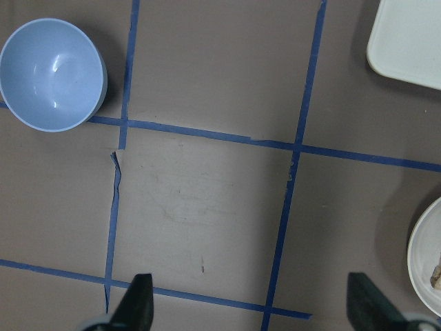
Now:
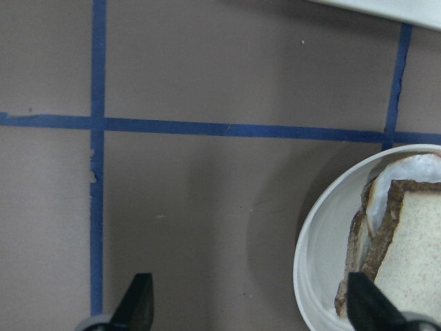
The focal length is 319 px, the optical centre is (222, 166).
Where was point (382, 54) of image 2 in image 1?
out of view
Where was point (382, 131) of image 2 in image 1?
out of view
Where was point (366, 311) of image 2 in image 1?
on the gripper
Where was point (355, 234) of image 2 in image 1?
out of view
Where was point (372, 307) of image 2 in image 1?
on the gripper
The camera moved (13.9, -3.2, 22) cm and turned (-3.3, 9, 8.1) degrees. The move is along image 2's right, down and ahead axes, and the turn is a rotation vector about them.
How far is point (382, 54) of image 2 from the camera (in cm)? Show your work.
Match in image 1: out of view, so can't triangulate
Estimated depth ≈ 23.5 cm
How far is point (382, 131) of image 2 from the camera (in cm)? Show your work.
Match in image 1: out of view, so can't triangulate
Estimated depth ≈ 24.7 cm
